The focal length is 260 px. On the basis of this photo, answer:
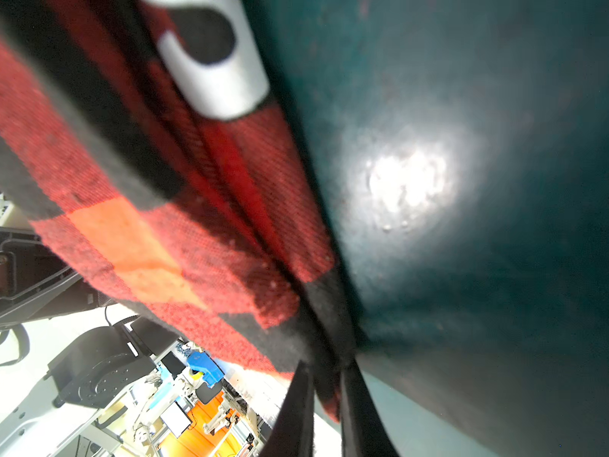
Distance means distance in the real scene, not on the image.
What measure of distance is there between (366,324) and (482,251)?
4.6 cm

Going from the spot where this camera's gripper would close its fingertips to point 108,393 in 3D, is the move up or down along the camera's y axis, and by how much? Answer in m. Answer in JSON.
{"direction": "down", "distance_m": 0.157}

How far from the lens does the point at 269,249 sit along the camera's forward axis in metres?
0.066

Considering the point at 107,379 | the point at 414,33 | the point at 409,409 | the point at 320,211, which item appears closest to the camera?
the point at 414,33

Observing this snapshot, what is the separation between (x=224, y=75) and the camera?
0.154ft

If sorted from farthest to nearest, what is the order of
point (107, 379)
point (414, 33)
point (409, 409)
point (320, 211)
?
point (107, 379), point (409, 409), point (320, 211), point (414, 33)

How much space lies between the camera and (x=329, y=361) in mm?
82

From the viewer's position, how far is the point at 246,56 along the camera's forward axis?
0.046 meters

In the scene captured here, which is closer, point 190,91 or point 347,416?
point 190,91

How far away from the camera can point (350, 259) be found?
0.066 metres

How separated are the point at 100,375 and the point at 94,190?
38.5 centimetres

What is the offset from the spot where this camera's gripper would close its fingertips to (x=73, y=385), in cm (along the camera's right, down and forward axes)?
(-27.9, 12.7, 23.2)

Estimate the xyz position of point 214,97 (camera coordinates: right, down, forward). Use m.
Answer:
(-0.017, -0.023, 0.049)

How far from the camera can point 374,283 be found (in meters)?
0.065

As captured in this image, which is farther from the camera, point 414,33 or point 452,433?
point 452,433

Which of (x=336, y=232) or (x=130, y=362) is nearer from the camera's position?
(x=336, y=232)

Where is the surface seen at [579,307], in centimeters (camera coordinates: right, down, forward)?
(4.1, 1.1, 3.6)

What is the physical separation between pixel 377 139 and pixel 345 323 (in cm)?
5.2

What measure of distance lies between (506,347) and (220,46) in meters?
0.075

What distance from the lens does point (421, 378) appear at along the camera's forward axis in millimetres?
75

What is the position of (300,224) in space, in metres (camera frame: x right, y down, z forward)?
(-0.001, -0.001, 0.060)

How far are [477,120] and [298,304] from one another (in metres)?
0.057

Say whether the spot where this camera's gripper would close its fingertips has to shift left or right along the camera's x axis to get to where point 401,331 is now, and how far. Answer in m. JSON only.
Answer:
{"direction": "right", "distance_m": 0.022}

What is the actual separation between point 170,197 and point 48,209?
0.058 metres

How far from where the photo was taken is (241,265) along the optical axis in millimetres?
64

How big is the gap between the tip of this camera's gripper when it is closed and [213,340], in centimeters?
4.1

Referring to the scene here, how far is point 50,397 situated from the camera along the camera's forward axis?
0.320 metres
